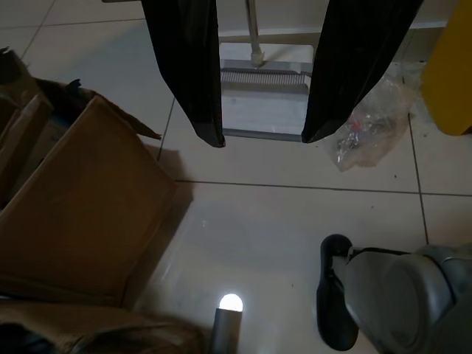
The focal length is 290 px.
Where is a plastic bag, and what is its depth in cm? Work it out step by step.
Position in the image: (376, 125)
Edge pixels: (337, 166), (410, 88)
Size in pixels = sqrt((410 - 337)^2 + (166 - 88)^2) = 107 px
Real size ≈ 20.6 cm
Depth = focal length * real size / size in pixels = 290 * 20.6 / 107 = 55.8 cm
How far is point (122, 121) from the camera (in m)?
0.388
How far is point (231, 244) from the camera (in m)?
0.588
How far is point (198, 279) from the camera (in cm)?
56.9
